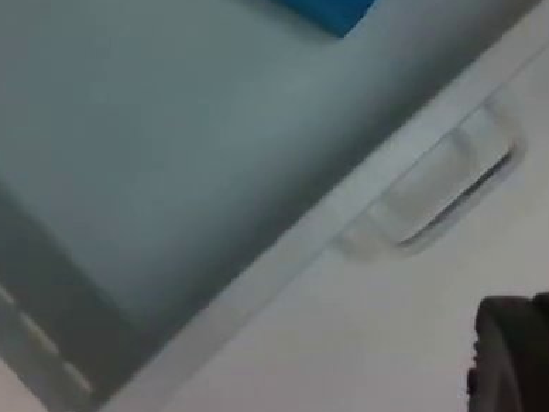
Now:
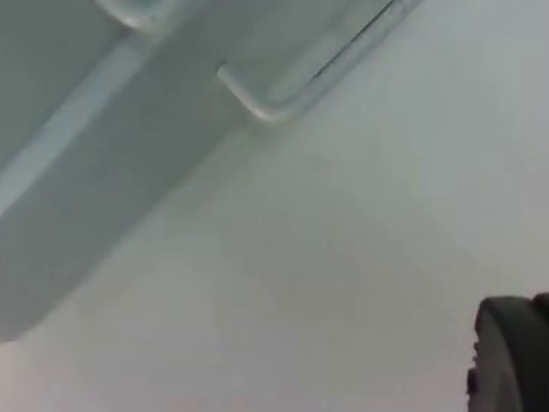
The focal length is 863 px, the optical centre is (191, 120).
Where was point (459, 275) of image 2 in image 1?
[267, 109]
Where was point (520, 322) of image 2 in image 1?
on the gripper
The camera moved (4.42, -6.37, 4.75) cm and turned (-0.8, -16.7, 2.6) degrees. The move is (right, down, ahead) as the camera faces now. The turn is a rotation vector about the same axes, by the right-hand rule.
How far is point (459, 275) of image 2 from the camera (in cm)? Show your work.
Same point in image 1: (267, 109)
Lens distortion: small
With the camera's turn undone = (267, 109) rotated by (0.8, 16.7, -2.6) degrees = (534, 86)
Disparity in y = 86 - 275 = -189 px
Pixels from centre = 86 - 120 = -34 px
Depth = (focal length * move down - pixels from centre * move ahead) / disparity = (863 * (-6.37) - (-34) * 4.75) / (-189) = (-5497.31 - (-161.5)) / (-189) = -5335.81 / (-189) = 28.2 cm
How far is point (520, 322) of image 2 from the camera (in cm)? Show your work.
Same point in image 1: it moves with the camera, so can't triangulate
Depth by eye ~ 10.7 cm
